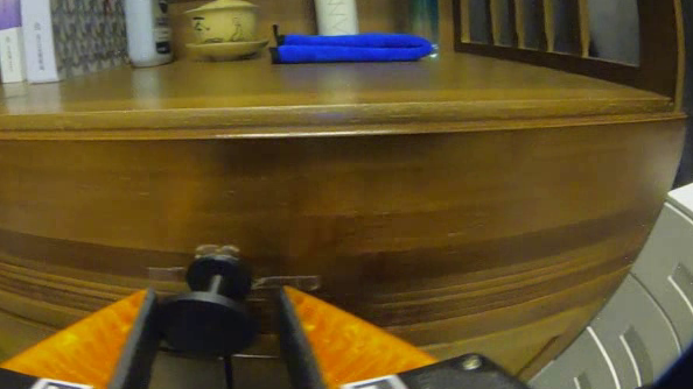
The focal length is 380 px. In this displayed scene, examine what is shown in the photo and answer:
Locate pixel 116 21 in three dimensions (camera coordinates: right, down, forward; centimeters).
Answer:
(-24.6, -22.0, 32.4)

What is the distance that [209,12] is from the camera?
0.997 ft

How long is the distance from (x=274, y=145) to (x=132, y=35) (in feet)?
0.904

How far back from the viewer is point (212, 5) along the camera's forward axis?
0.313 m

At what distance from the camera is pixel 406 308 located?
19.1cm

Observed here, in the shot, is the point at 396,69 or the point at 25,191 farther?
the point at 396,69

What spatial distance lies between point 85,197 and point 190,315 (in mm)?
78

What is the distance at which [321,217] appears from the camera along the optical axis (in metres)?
0.158

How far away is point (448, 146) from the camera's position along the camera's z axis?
6.02 inches

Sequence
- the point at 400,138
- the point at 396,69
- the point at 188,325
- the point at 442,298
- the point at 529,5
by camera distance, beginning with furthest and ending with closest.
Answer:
the point at 529,5 → the point at 396,69 → the point at 442,298 → the point at 400,138 → the point at 188,325

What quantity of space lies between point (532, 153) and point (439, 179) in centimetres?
5.0

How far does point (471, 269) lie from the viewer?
186 mm

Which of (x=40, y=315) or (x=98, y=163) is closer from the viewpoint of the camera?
(x=98, y=163)

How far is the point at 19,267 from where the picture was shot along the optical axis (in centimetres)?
15.3

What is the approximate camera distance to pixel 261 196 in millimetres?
150

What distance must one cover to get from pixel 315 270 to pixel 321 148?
65 mm

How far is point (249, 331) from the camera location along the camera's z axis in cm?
12.8

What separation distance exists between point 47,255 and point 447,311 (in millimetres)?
214

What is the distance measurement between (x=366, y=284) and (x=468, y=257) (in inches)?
2.03

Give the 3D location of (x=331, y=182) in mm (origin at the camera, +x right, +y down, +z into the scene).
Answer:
(-6, -5, 151)

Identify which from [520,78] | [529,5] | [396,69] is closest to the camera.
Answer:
[520,78]

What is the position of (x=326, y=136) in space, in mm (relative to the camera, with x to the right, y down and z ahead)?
(-7, -25, 143)

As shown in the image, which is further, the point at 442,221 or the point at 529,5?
the point at 529,5
